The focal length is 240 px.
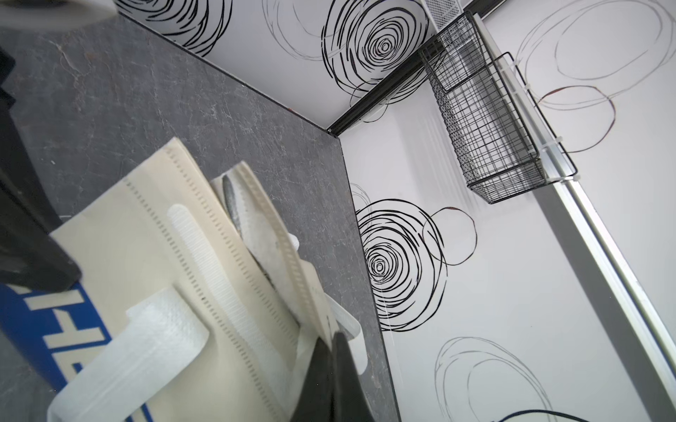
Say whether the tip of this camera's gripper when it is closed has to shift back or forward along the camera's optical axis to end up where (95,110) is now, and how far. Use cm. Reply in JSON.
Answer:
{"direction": "forward", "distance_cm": 20.8}

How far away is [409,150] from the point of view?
634mm

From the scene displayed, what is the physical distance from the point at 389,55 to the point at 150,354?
2.301 feet

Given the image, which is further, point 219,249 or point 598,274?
point 598,274

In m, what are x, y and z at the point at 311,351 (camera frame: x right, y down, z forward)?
(-0.008, 0.052, 0.094)

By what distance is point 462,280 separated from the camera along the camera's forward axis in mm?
507

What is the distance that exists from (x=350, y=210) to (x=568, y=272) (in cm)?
44.2

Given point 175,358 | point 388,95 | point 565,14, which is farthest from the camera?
point 388,95

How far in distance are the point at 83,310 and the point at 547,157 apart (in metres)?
0.576

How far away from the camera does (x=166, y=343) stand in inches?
3.71

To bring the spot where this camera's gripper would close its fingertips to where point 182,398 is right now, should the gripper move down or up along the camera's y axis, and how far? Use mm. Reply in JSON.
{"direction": "down", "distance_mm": 27}

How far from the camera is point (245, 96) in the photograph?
509 mm

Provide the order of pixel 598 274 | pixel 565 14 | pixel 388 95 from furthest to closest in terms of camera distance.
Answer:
pixel 388 95, pixel 565 14, pixel 598 274

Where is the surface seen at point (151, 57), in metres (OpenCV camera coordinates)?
(-0.293, -0.233, 0.385)

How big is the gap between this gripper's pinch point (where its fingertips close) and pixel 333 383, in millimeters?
27

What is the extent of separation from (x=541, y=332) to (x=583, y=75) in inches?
17.06

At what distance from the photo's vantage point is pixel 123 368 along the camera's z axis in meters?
0.095

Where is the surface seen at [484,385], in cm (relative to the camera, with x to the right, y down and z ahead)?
(29.6, 31.5, 45.5)

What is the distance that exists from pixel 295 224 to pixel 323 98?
0.383 metres

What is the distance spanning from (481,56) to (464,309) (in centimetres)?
49.8

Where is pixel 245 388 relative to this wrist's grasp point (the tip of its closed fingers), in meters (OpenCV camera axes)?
(-0.037, 0.020, 0.005)

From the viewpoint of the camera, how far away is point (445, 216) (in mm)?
550

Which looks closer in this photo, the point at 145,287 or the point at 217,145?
the point at 145,287

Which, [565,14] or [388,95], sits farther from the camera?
[388,95]

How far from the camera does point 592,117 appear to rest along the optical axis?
0.405 meters

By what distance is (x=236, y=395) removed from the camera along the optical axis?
0.100m

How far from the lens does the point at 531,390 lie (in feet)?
1.348
